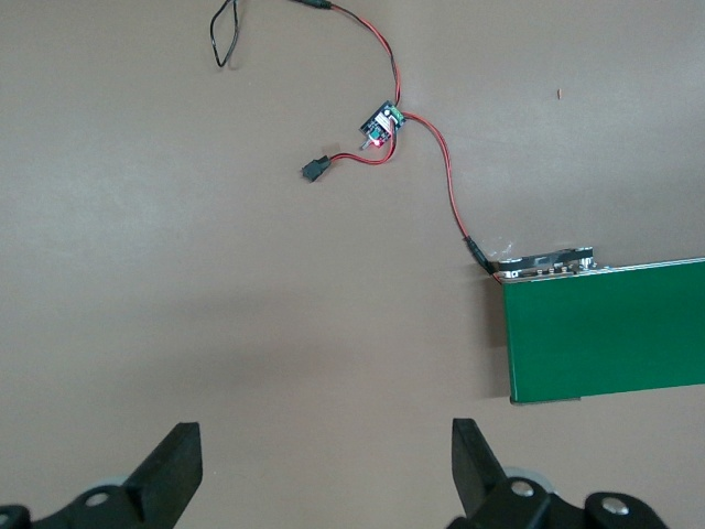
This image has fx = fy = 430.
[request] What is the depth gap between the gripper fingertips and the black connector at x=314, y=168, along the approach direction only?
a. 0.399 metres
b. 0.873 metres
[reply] a
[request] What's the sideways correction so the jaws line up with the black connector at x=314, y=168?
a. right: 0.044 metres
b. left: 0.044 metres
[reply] b
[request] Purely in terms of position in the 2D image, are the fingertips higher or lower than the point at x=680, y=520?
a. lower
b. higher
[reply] b
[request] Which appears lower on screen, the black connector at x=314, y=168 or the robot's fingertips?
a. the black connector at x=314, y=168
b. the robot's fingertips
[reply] b
